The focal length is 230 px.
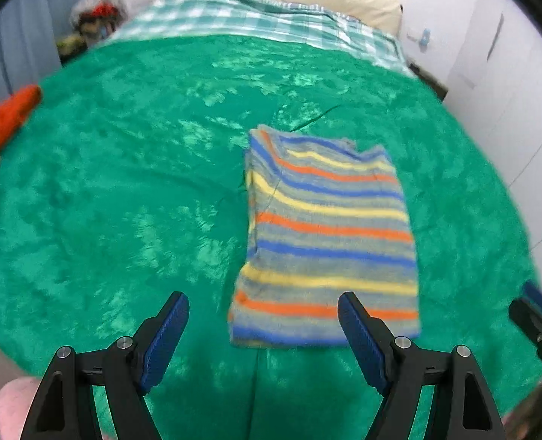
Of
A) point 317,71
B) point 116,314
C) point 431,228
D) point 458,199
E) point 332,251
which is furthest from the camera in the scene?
point 317,71

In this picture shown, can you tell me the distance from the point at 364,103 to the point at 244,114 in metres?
0.273

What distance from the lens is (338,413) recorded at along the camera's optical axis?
124 mm

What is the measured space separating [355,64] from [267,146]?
0.696 m

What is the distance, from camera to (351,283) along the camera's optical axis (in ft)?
0.616

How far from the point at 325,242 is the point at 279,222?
0.149ft

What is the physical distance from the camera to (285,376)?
5.47 inches

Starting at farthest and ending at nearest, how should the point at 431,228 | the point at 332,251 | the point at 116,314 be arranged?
the point at 431,228 → the point at 332,251 → the point at 116,314

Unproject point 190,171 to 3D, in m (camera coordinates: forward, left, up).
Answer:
(0.235, 0.086, 0.053)

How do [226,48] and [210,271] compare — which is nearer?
[210,271]

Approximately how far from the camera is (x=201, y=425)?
0.107m

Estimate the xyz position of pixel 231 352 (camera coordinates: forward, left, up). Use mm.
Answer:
(144, 28, -95)

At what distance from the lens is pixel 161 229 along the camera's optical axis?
0.625 feet

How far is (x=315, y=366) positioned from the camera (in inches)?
5.74

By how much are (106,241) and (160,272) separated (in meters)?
0.066

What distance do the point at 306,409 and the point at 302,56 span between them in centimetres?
82.3

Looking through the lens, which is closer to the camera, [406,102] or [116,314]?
[116,314]

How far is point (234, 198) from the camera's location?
0.222m

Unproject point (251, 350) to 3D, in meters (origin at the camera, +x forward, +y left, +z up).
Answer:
(0.147, 0.013, -0.094)

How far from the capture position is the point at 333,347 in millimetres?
156

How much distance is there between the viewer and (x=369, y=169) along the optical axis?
276 millimetres

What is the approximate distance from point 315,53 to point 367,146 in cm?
59.0
